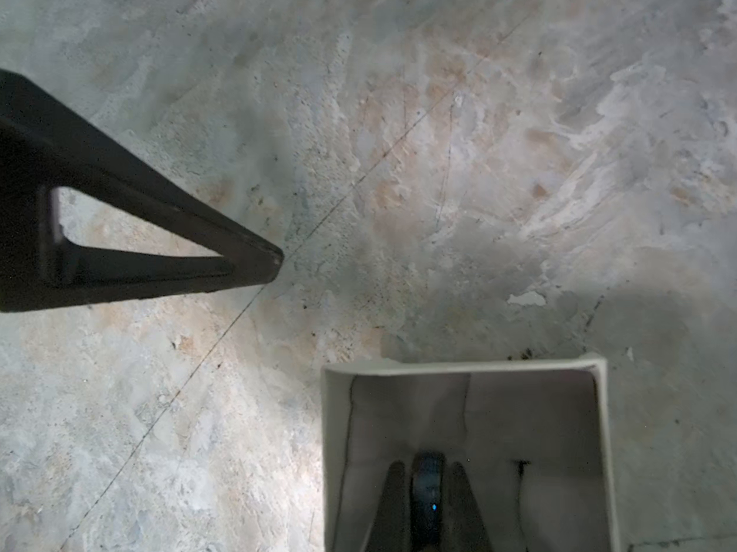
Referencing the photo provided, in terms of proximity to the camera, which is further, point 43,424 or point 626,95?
point 43,424

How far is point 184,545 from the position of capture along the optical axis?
166 mm

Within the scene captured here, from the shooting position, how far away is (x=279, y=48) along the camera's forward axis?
0.581 ft

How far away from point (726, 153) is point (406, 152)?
0.326 ft

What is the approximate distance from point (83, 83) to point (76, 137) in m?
0.17

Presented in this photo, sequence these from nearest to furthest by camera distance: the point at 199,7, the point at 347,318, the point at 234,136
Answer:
1. the point at 347,318
2. the point at 234,136
3. the point at 199,7

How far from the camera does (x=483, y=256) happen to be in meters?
0.13

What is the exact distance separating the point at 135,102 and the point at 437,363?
0.20 m

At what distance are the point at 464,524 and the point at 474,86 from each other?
125 mm

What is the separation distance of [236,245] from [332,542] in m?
0.09

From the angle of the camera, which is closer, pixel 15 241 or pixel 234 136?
pixel 15 241

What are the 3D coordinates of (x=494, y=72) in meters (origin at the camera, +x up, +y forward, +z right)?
(0.067, 0.133, 0.045)

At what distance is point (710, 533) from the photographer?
3.70 inches

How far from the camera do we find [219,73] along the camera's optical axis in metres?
0.19

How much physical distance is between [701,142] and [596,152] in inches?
1.12

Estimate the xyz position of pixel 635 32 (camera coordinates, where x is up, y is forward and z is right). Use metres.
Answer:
(0.073, 0.114, 0.086)

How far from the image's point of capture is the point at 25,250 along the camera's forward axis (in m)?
0.12

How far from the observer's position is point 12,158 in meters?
0.10

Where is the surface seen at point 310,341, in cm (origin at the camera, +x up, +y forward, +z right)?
(-2.2, 15.2, -2.0)

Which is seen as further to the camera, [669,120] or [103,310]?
[103,310]

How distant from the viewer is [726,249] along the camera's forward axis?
0.10 m

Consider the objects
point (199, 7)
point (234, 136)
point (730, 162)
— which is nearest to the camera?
point (730, 162)

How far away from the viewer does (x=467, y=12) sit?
141 mm
